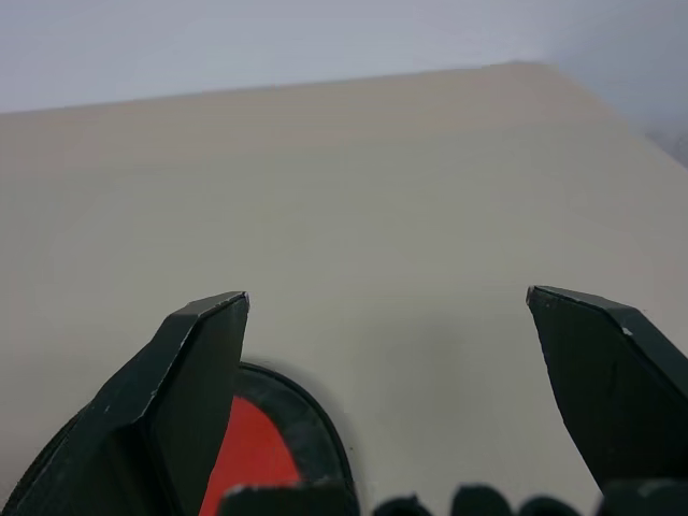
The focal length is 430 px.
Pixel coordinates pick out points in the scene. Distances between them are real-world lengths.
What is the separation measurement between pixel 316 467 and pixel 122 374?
14.6 cm

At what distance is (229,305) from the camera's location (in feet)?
0.297

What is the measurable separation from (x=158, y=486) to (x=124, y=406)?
1.3 centimetres

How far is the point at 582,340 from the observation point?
0.266ft

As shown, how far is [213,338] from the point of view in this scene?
7.9 centimetres

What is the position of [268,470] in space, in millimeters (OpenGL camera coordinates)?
(-31, -94, -186)

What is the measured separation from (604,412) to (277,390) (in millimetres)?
165

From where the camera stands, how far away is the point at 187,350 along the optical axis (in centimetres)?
6.8

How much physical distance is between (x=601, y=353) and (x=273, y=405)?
0.538 feet

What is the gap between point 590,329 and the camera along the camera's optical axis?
0.257 feet

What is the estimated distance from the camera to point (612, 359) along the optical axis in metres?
0.072

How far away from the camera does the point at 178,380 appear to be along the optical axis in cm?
6.5

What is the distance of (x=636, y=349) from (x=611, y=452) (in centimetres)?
1.9

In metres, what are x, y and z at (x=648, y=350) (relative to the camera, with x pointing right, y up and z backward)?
(0.049, -0.015, -0.066)

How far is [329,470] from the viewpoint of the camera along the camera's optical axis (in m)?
0.185

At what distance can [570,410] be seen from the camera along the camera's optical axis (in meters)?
0.084

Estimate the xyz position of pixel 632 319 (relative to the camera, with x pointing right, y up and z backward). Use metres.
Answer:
(0.051, -0.011, -0.073)
